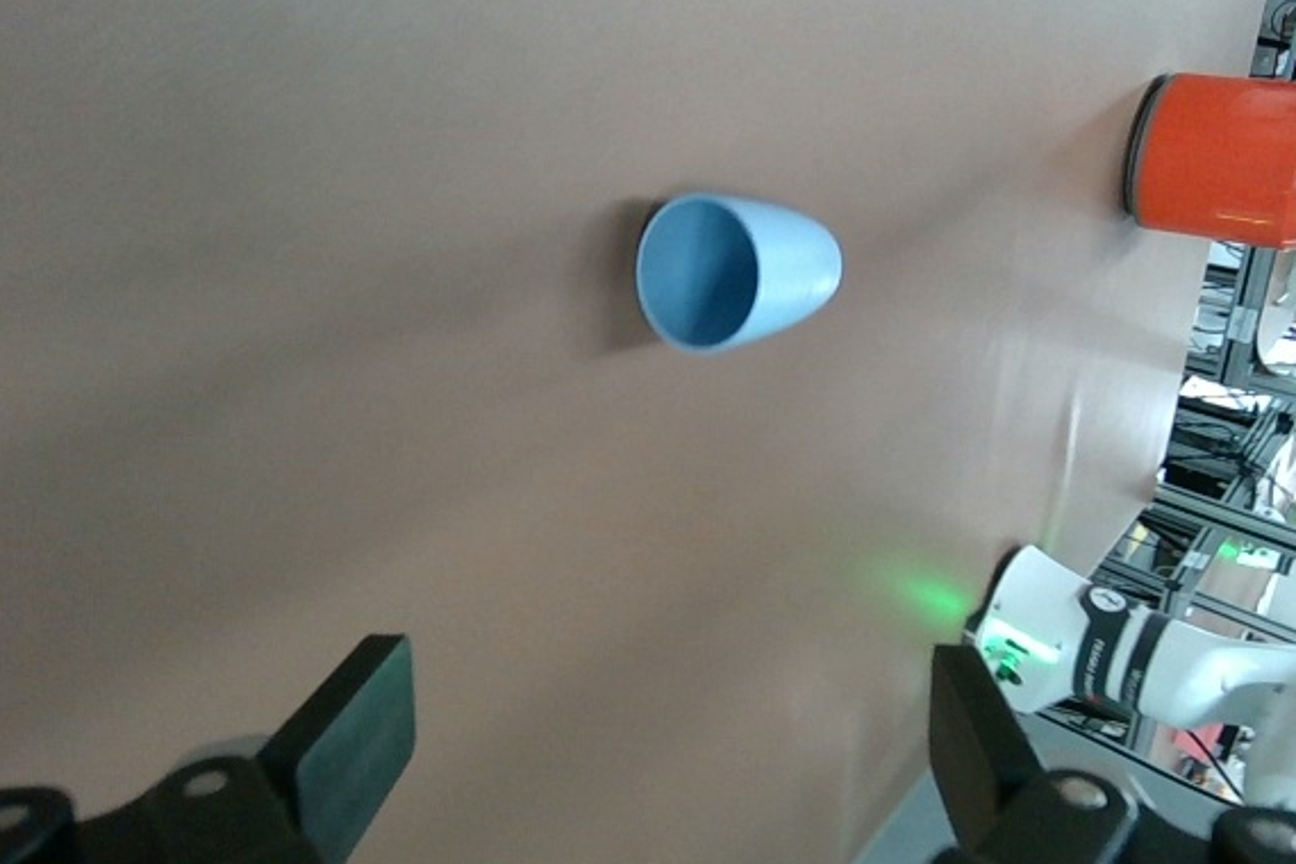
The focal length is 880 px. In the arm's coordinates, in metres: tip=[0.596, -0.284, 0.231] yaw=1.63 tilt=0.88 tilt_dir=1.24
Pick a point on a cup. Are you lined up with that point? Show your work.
Cup: at (733, 269)
Going straight down, the gripper lands at: (202, 380)
Error right in the picture: about 0.251 m
Error up in the picture: about -0.012 m (measured parallel to the ground, though from here the point appears above the landing spot)
Picture right, in the arm's axes = (cos(yaw), sin(yaw)) = (cos(1.63), sin(1.63)) = (-0.059, 0.998)
Picture up, in the arm's axes = (-sin(yaw), cos(yaw)) = (-0.998, -0.059)
Move = error right * picture right + error up * picture up = 0.251 * (-0.059, 0.998) + (-0.012) * (-0.998, -0.059) = (-0.003, 0.251) m
New position = tip + move = (0.596, -0.284) + (-0.003, 0.251) = (0.593, -0.033) m
Length of the move = sqrt((-0.003)^2 + 0.251^2) = 0.251 m
Lined up (within 0.02 m)? 0.251 >= 0.02, so no
